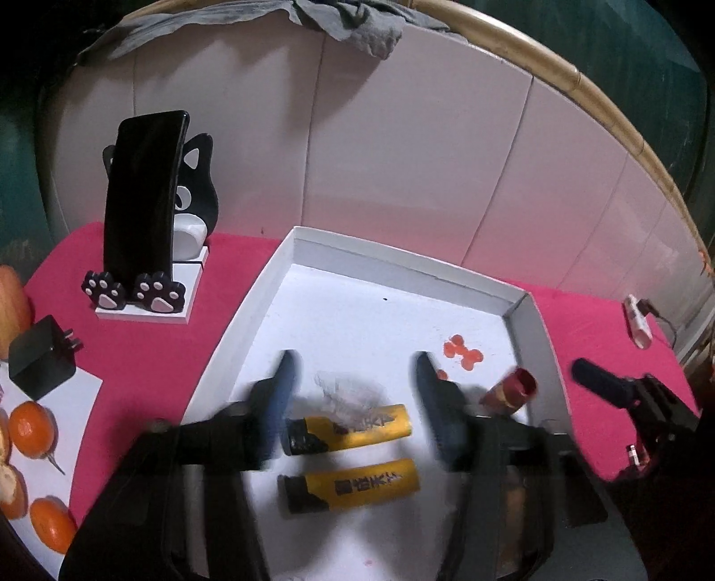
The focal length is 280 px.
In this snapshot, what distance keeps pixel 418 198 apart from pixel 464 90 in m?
0.120

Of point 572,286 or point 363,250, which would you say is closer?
point 363,250

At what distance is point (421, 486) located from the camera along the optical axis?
13.8 centimetres

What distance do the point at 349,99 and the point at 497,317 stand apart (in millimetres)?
259

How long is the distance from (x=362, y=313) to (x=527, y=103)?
266mm

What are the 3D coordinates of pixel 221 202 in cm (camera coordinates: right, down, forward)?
(-13.8, -9.3, 25.3)

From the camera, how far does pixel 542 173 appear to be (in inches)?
9.00

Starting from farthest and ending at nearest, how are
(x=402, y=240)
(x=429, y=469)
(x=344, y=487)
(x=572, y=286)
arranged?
(x=572, y=286)
(x=402, y=240)
(x=429, y=469)
(x=344, y=487)

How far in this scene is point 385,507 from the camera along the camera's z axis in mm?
126

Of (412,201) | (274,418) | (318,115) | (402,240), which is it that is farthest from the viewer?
(402,240)

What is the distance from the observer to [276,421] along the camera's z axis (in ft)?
0.243

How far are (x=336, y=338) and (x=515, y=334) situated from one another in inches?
7.33

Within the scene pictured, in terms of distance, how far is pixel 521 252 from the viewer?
0.988 feet

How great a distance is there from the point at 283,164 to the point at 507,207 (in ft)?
0.787

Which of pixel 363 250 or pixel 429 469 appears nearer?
pixel 429 469

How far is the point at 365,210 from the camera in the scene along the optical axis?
0.268 m

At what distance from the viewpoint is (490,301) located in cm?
26.1

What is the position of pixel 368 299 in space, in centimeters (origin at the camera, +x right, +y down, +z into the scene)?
(1.3, 0.6, 24.9)

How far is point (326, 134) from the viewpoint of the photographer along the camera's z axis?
21.4 centimetres

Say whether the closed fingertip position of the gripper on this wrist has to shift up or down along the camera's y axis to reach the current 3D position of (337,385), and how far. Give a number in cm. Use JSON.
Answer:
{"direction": "down", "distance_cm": 3.0}

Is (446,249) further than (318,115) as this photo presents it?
Yes

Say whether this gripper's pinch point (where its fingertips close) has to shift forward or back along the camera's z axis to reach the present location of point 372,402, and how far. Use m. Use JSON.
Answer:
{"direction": "forward", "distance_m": 0.046}

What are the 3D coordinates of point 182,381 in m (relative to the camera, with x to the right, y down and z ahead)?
(-0.119, 0.062, 0.157)

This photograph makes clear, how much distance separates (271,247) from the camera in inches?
10.92

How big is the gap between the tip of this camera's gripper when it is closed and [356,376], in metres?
0.066

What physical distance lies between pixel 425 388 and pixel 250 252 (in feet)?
0.758

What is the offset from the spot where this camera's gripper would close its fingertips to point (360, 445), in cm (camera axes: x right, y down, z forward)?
(0.5, 5.8, 1.8)
